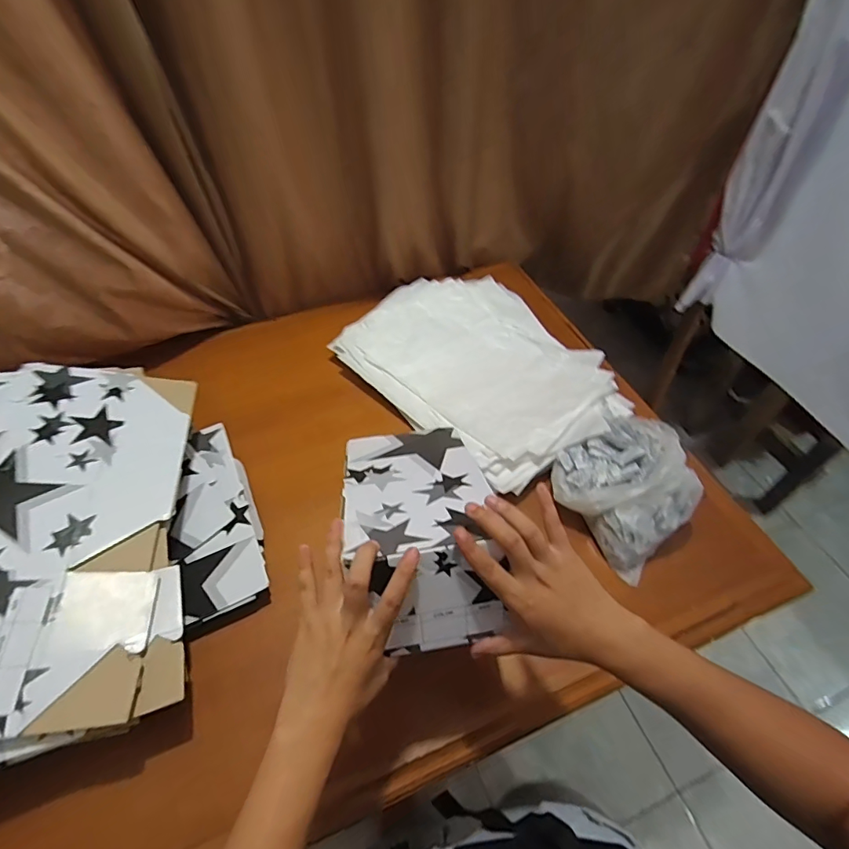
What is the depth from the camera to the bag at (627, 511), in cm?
64.1
